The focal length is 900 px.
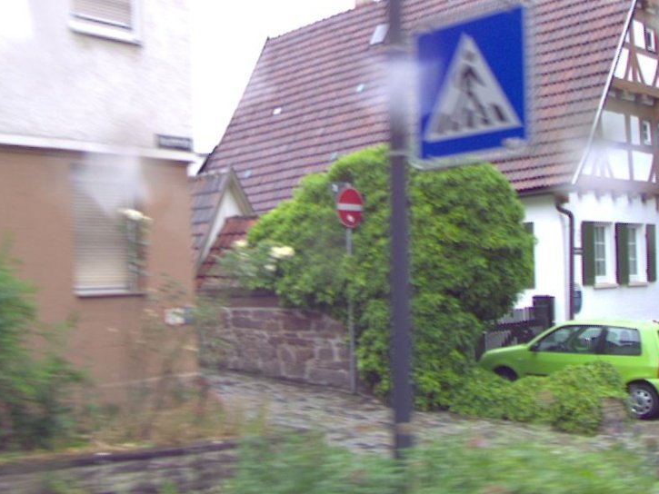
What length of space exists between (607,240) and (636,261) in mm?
1708

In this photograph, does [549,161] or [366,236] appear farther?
[549,161]

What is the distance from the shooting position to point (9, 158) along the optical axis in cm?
853

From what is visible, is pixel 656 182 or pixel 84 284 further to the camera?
pixel 656 182

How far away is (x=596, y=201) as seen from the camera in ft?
64.9

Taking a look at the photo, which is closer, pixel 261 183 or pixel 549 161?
pixel 549 161

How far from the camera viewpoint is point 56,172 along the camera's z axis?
8914mm

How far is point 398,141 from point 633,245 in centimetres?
1689

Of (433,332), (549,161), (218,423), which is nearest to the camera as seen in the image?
(218,423)

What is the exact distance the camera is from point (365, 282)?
45.2ft

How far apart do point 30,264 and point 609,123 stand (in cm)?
1479

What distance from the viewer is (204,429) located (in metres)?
8.10

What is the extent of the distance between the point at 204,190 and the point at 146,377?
29.0ft

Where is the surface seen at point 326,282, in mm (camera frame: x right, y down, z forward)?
(-63, 552, 14254)

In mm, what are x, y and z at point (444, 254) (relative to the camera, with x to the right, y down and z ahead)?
(1638, 125, 13399)

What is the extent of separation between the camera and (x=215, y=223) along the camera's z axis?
17.7 metres

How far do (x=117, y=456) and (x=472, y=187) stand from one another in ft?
26.5

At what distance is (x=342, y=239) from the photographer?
1453cm

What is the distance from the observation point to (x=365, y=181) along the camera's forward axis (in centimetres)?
1443

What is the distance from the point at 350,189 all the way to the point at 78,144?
19.1 ft

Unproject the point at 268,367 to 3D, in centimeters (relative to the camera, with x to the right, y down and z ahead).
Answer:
(-107, 200, 1548)

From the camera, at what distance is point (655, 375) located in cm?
1417

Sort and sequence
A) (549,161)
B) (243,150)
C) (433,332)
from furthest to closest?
(243,150)
(549,161)
(433,332)
